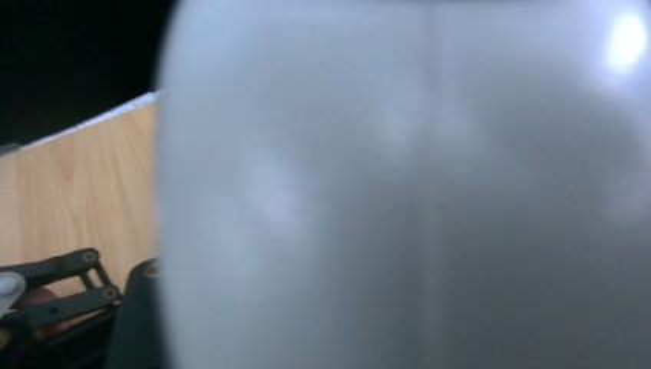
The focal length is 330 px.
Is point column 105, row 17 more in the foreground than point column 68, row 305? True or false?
false

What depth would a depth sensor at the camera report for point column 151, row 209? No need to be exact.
The distance from the camera to point column 151, row 209 is 26 centimeters.

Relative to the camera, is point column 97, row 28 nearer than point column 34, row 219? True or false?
false

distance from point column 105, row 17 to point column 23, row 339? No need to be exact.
distance from point column 105, row 17 to point column 23, row 339 is roughly 102 centimeters

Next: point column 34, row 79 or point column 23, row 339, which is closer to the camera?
Of point column 23, row 339 and point column 34, row 79, the one nearer the lens is point column 23, row 339.

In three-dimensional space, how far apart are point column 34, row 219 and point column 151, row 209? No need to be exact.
Going straight from point column 34, row 219 to point column 151, row 209 covers 9 centimeters.

